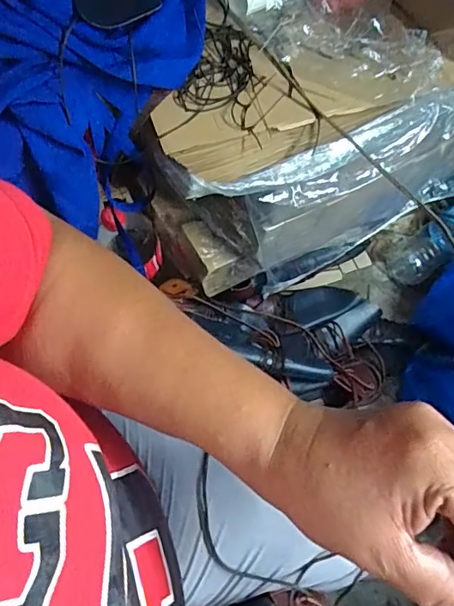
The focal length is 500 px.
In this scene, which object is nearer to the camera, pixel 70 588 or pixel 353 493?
pixel 70 588

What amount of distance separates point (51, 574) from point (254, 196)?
16.38 inches

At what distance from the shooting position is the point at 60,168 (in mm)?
464

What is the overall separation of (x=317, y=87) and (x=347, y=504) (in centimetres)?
43.2

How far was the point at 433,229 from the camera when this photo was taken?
0.96 metres

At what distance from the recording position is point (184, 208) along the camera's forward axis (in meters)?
0.73

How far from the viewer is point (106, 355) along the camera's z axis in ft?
0.90

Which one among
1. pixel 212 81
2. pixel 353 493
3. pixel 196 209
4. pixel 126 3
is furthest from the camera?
pixel 196 209

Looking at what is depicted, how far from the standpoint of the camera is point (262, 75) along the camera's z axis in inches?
19.98

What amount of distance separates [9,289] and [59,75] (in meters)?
0.29

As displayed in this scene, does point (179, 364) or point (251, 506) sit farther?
point (251, 506)

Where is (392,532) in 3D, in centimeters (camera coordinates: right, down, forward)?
(6.9, 9.5, 22.8)

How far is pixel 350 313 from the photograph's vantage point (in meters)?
0.85

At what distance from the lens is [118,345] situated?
0.27m

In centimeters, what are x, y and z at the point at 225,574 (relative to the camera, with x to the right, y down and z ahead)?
(-0.2, 19.3, 38.6)

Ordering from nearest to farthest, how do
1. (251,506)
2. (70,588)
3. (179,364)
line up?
(70,588), (179,364), (251,506)

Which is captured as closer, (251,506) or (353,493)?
(353,493)

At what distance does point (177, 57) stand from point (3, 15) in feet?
0.53

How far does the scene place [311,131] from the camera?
20.43 inches

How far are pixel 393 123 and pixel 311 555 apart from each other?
43.4 centimetres

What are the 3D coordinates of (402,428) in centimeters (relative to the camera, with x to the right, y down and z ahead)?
(7.7, 5.4, 23.5)

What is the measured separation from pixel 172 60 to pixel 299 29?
0.16 meters

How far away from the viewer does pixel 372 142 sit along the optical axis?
0.56 m
